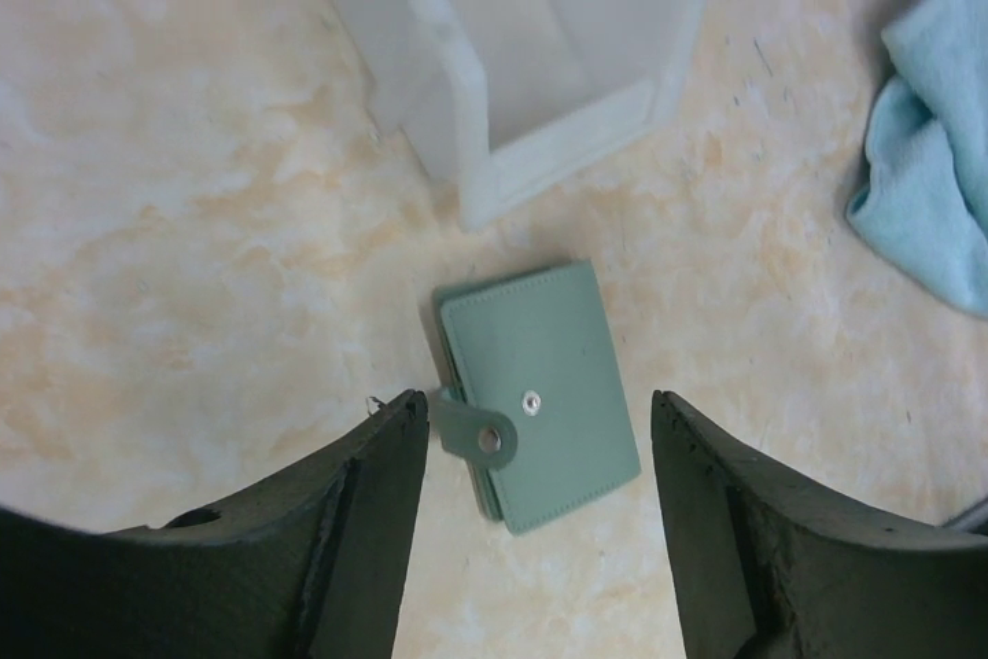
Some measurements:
Question: State the distance between the gripper fingertips and the card holder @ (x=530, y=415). (in meters)
Answer: 0.108

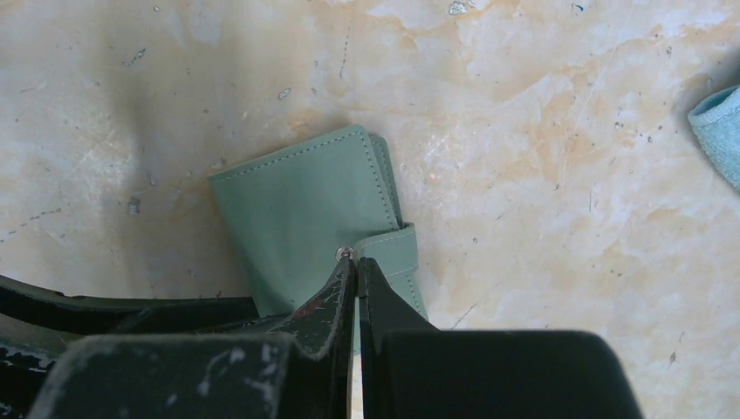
Question: State the distance between the gripper fingertips and the light blue towel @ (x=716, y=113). (in meters)
Answer: 0.184

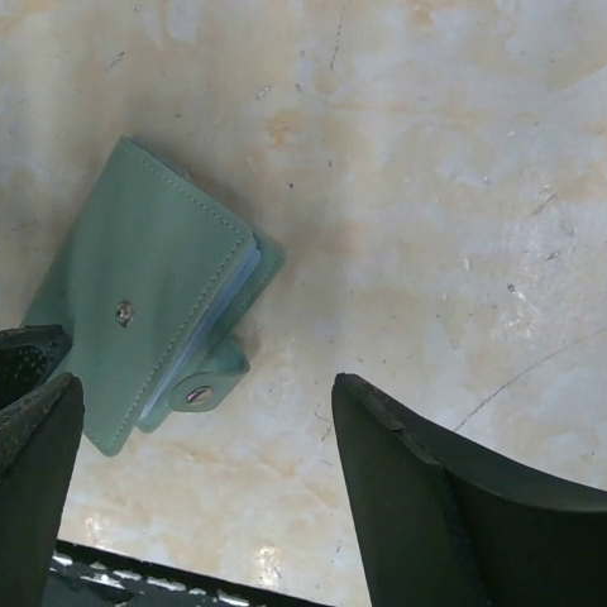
Question: State the distance between the gripper fingertips and the card holder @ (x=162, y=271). (in meters)
Answer: 0.061

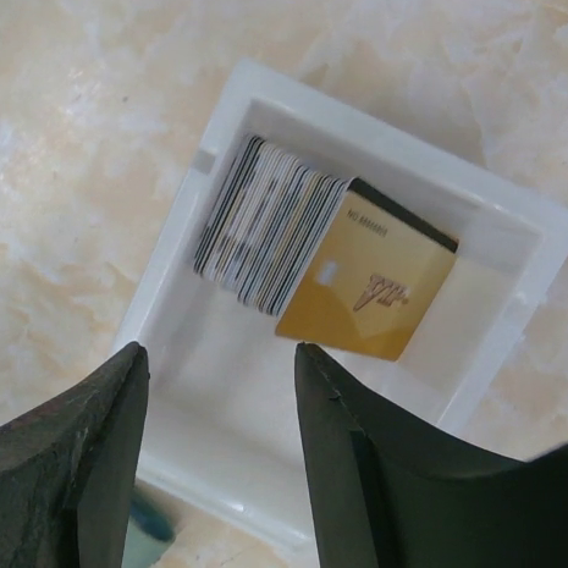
Question: State the distance between the gripper fingertips and the gold credit card. (in meters)
Answer: 0.077

